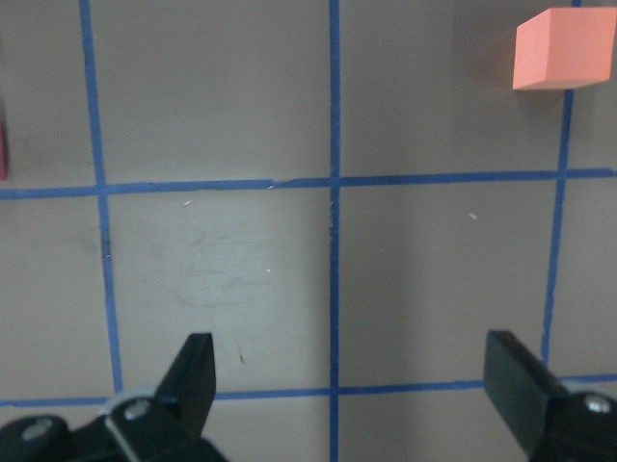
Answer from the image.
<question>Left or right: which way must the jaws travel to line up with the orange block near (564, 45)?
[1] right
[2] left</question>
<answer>[1] right</answer>
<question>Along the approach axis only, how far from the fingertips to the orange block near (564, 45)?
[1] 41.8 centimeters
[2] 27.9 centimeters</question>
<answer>[2] 27.9 centimeters</answer>
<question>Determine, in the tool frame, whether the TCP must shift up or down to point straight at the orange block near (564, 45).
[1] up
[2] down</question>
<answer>[1] up</answer>
